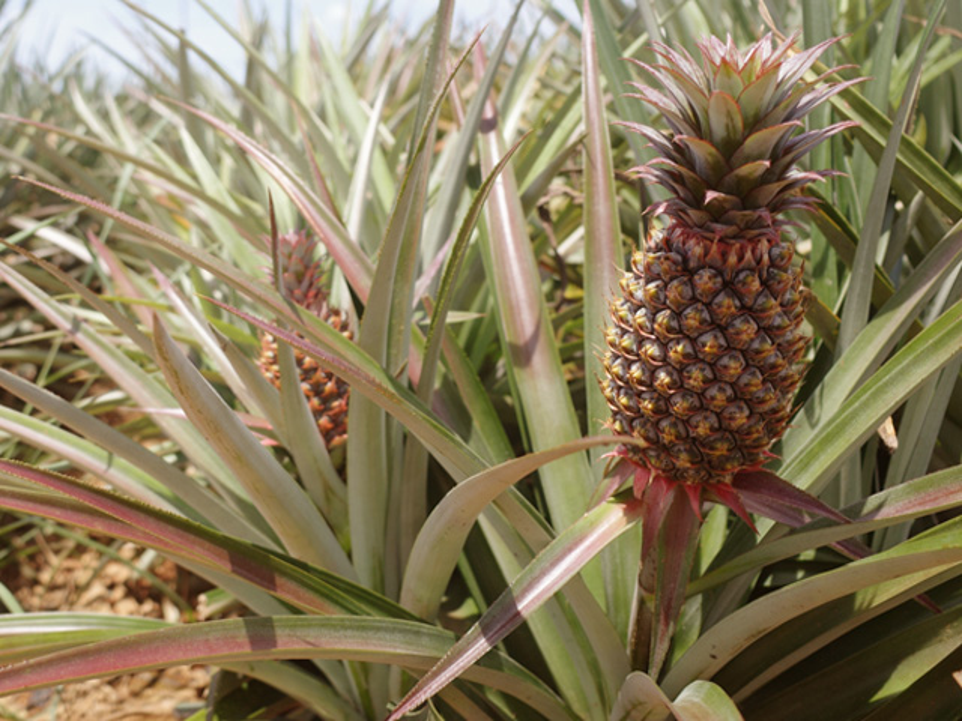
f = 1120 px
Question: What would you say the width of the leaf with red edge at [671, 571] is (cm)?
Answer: Close to 3.0 cm.

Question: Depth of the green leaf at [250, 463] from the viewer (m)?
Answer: 0.821 m or so.

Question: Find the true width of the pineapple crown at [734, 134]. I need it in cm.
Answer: roughly 13.1 cm

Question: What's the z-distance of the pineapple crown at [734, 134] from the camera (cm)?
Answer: Looks like 68.2 cm.

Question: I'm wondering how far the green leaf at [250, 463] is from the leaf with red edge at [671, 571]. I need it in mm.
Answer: 314 mm

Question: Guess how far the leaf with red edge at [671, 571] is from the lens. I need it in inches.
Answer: Depth: 28.4 in.

